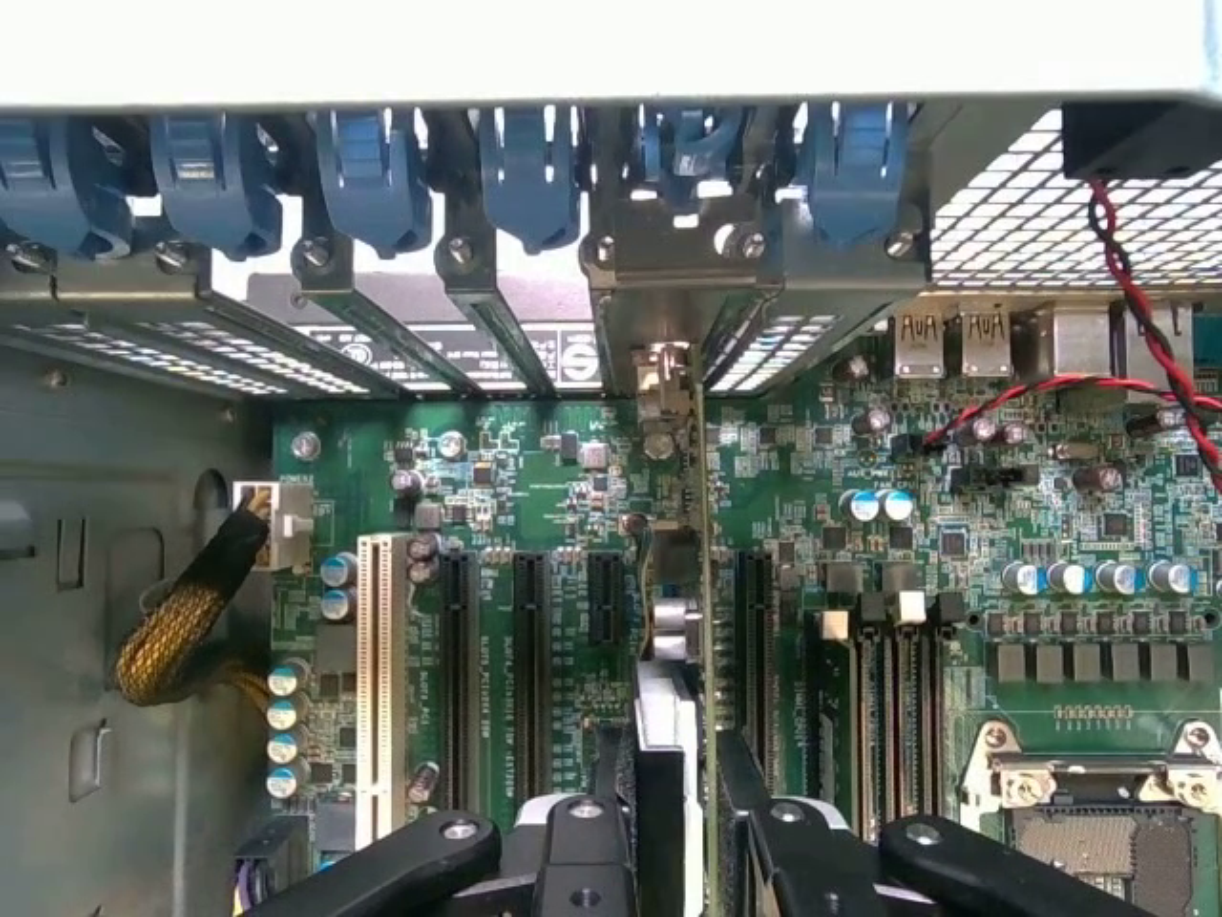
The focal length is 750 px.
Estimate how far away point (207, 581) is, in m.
0.15
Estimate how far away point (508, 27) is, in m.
0.06
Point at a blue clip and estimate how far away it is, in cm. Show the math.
Location: (537, 161)
Edges: (483, 183), (574, 176)
Apparent span = √((574 − 483)² + (183 − 176)²) = 91 px
True span ≈ 1.1 cm
Distance = focal length × true span / apparent span = 750 × 1.1 / 91 = 9.1 cm
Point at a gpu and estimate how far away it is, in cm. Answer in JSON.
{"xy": [669, 652], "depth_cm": 15.7}
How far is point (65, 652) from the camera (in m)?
0.14
